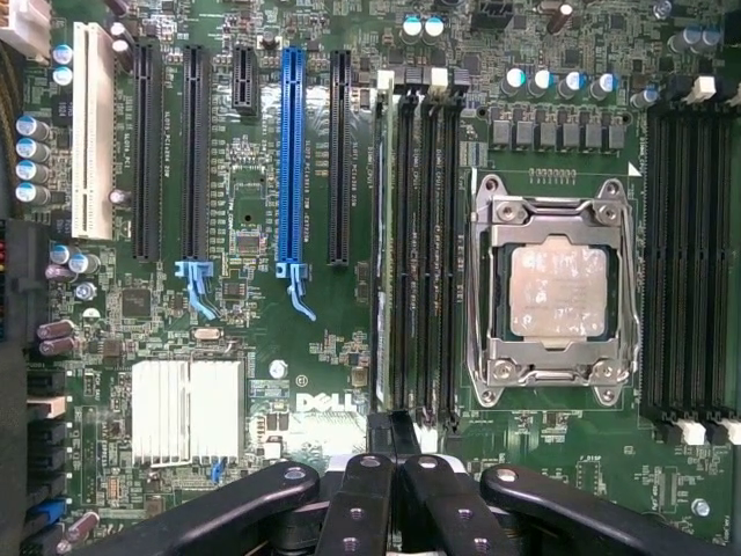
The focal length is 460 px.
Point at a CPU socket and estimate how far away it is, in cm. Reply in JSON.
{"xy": [551, 309], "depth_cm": 19.9}
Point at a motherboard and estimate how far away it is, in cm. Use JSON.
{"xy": [317, 214], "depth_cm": 20.0}
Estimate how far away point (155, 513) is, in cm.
19.8
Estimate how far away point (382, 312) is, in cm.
19.6
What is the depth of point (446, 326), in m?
0.201
